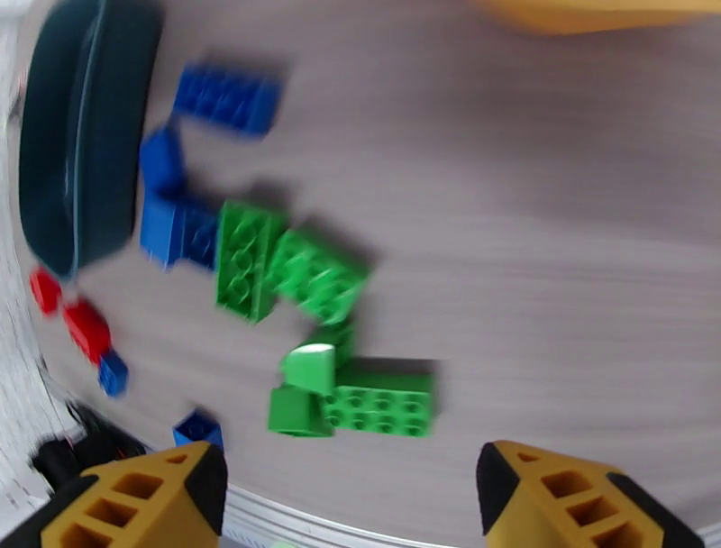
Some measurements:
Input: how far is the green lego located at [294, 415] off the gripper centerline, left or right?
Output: 41 mm to the left.
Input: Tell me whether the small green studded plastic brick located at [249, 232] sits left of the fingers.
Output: Yes.
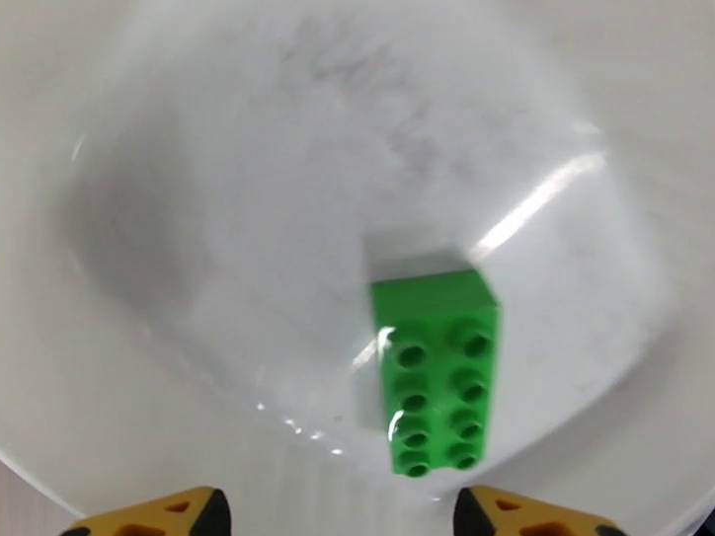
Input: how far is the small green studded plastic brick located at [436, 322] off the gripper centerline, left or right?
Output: 20 mm to the right.
